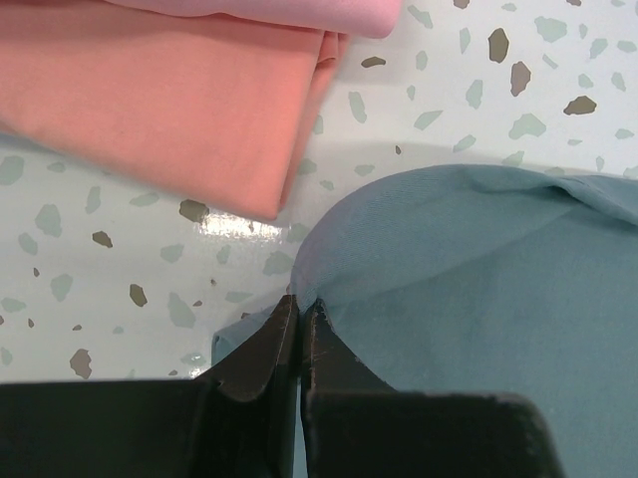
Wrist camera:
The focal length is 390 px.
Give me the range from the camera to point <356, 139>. 22.4 centimeters.
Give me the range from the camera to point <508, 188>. 20.9 centimeters.
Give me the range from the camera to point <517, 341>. 22.1 centimeters.
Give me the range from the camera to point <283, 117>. 18.9 centimeters.
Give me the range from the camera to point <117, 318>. 22.0 centimeters.
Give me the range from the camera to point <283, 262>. 22.2 centimeters.
